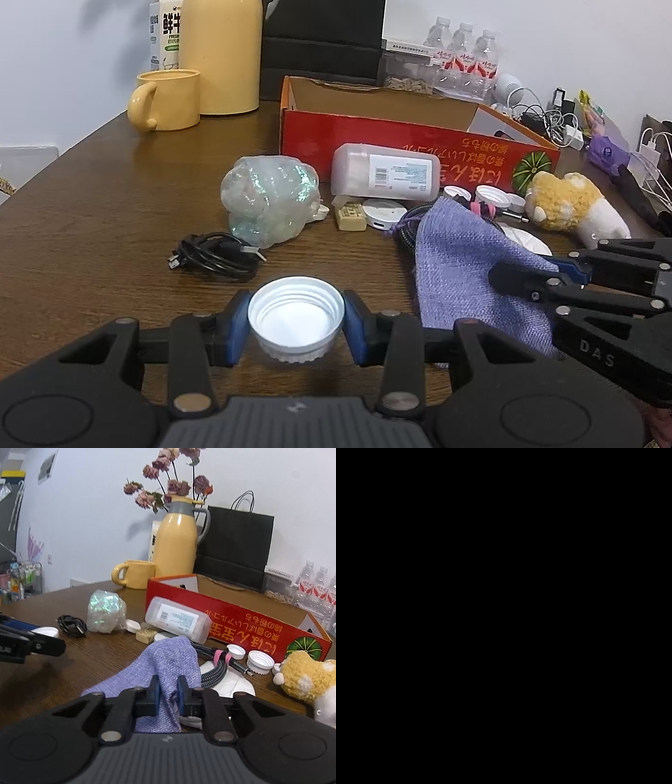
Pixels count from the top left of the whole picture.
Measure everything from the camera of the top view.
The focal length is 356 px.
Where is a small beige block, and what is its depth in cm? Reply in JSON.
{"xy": [350, 218], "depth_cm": 27.2}
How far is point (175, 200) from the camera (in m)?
0.299
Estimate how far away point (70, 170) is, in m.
0.340
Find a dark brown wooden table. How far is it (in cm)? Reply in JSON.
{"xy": [76, 226], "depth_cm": 25.0}
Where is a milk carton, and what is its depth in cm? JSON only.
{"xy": [166, 26], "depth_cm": 54.2}
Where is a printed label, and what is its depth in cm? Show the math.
Location: (389, 176)
Edge pixels: (399, 193), (402, 157)
Apparent span = sqrt((402 - 399)**2 + (193 - 157)**2) = 36 px
Physical span ~ 2.9 cm
Depth = focal length * physical span / apparent span = 356 * 2.9 / 36 = 28.7 cm
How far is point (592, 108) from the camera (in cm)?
73.0
